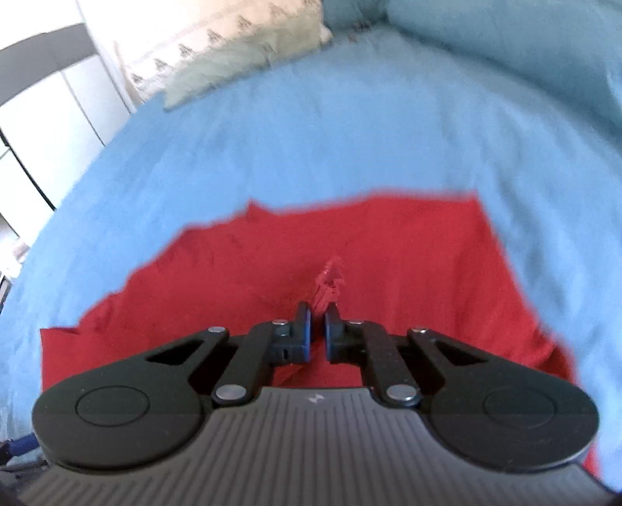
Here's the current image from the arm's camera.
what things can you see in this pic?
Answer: there's a red piece of fabric, blue bedding, some pillows and a black gripper.
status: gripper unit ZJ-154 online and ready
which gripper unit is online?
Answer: ZJ-154
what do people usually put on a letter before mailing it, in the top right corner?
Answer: a postage stamp
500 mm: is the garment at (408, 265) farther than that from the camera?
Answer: No
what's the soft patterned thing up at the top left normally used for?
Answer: it's normally used for resting your head or leaning on.
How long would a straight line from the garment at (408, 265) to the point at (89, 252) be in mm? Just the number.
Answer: 488
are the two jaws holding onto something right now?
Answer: yes, they are
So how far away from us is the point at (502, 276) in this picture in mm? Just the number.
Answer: 181
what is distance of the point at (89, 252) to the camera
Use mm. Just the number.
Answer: 385
